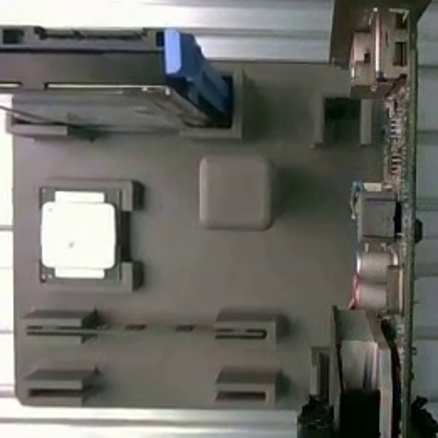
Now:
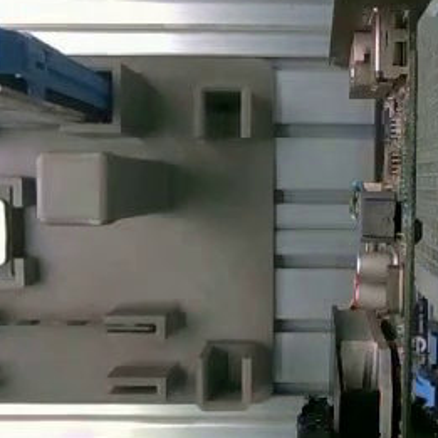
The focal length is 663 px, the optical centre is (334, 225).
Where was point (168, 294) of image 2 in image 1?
[271, 299]
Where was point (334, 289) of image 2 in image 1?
[437, 296]
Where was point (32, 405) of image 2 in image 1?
[133, 410]
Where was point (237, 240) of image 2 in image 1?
[343, 247]
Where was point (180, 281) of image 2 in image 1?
[285, 286]
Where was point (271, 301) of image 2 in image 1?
hidden
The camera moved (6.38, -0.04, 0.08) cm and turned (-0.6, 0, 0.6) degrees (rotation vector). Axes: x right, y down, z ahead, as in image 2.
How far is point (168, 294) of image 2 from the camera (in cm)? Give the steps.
Match in image 1: (271, 299)
Lens distortion: small
Corrected for the turn = (271, 299) rotated by (0.6, 0, -0.6) degrees = (272, 293)
Disparity in x = 272 − 168 = 104 px
Pixels from centre = 272 − 334 = -62 px
Depth = (focal length × move right − pixels from centre × move ahead) / disparity = (663 × 6.38 − (-62) × 0.08) / 104 = (4229.94 − (-4.96)) / 104 = 4234.9 / 104 = 40.7 cm
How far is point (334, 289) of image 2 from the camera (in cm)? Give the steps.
Match in image 1: (437, 296)
Lens distortion: small
Corrected for the turn = (437, 296) rotated by (0.6, 0, -0.6) degrees = (438, 288)
Disparity in x = 438 − 334 = 104 px
Pixels from centre = 438 − 334 = 104 px
Depth = (focal length × move right − pixels from centre × move ahead) / disparity = (663 × 6.38 − 104 × 0.08) / 104 = (4229.94 − 8.32) / 104 = 4221.62 / 104 = 40.6 cm
